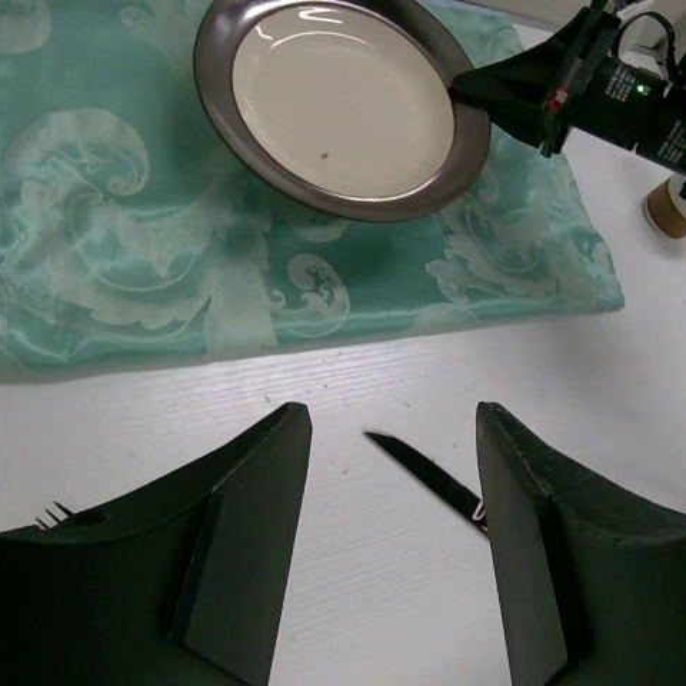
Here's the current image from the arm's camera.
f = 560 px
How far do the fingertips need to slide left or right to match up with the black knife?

21 mm right

